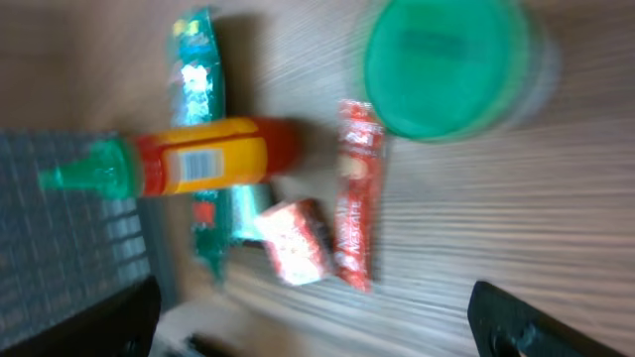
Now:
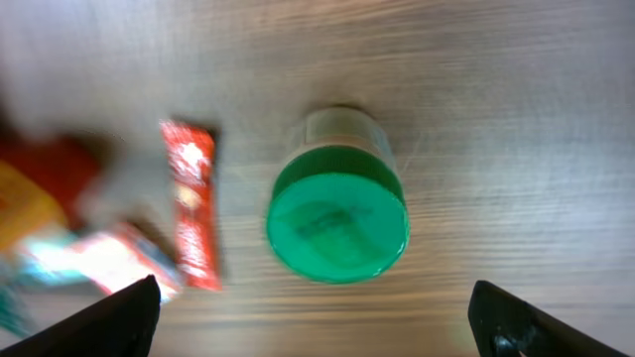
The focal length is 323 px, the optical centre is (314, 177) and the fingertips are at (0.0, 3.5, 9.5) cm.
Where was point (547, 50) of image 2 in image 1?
out of view
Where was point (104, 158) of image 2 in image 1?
[306, 142]
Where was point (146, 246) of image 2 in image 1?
[315, 223]
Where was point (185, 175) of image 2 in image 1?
[357, 145]
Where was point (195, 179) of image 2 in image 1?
[366, 149]
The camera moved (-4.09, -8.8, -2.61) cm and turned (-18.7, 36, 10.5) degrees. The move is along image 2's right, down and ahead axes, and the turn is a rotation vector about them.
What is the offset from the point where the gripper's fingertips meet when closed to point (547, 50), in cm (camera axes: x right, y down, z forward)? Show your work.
In image 1: out of view, so can't triangulate
Depth ≈ 18.0 cm
Right of the camera ≈ 13.1 cm
Down from the camera ≈ -7.2 cm
Offset = (right, down, depth) - fingertips = (13.1, -7.2, 18.0) - (0.0, 3.5, 9.5) = (13.1, -10.7, 8.5) cm
Would closing now pinch that exact spot? no
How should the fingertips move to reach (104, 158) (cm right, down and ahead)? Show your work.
In image 1: (306, 142)
Lens distortion: small
Corrected for the turn = (306, 142) rotated by (18.7, -36, -10.5) degrees = (27, 23)
Shift in y = 23 - 158 = -135 px
Pixels from centre = 23 - 177 = -154 px
Depth = (focal length · move down - pixels from centre · move ahead) / shift = (323 · (-8.8) - (-154) · (-2.61)) / (-135) = (-2842.4 - 401.94) / (-135) = -3244.34 / (-135) = 24.0 cm
Right of the camera ≈ -15.8 cm
Down from the camera ≈ -1.4 cm
Offset = (right, down, depth) - fingertips = (-15.8, -1.4, 24.0) - (0.0, 3.5, 9.5) = (-15.8, -4.9, 14.5) cm
Would closing now pinch that exact spot? no
